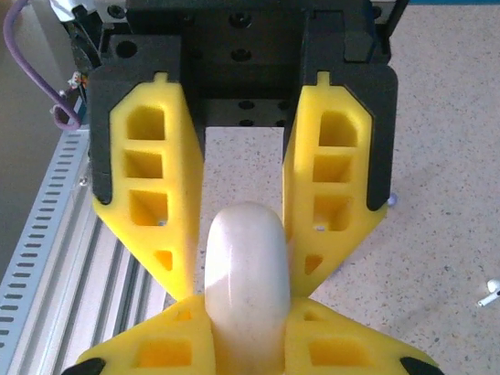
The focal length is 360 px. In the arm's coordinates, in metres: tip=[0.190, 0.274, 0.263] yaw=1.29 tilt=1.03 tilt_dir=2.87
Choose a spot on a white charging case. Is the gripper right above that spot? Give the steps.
White charging case: at (246, 251)
Going straight down, the gripper lands at: (250, 318)
Offset right in the picture ≈ -0.001 m
Offset up in the picture ≈ 0.010 m
Picture right, in the arm's axes = (cos(yaw), sin(yaw)) = (cos(1.29), sin(1.29)) = (0.277, 0.961)
Picture up, in the arm's axes = (-sin(yaw), cos(yaw)) = (-0.961, 0.277)
Move = offset right × picture right + offset up × picture up = -0.001 × (0.277, 0.961) + 0.010 × (-0.961, 0.277) = (-0.010, 0.002) m
New position = tip + move = (0.190, 0.274) + (-0.010, 0.002) = (0.180, 0.276) m
Distance to move = √((-0.010)² + 0.002²) = 0.010 m
Lined up (within 0.02 m)? 0.010 < 0.02, so yes
